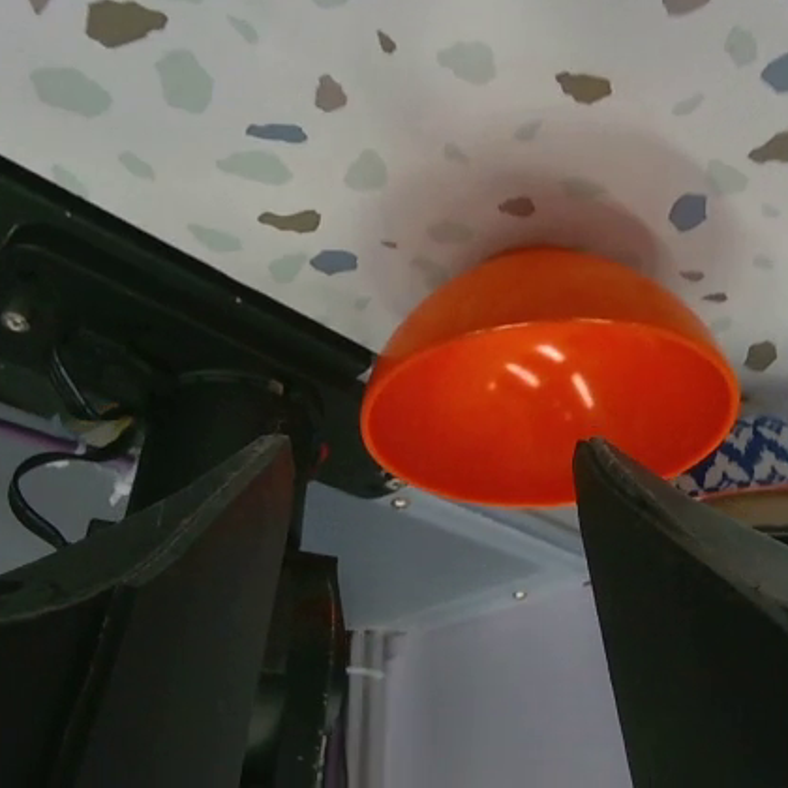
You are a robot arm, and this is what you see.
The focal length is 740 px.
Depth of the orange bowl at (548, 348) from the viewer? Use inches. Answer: approx. 10.6 inches
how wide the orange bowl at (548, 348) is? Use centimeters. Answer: approx. 10.2 centimeters
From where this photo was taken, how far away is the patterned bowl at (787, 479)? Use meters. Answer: approx. 0.261 meters
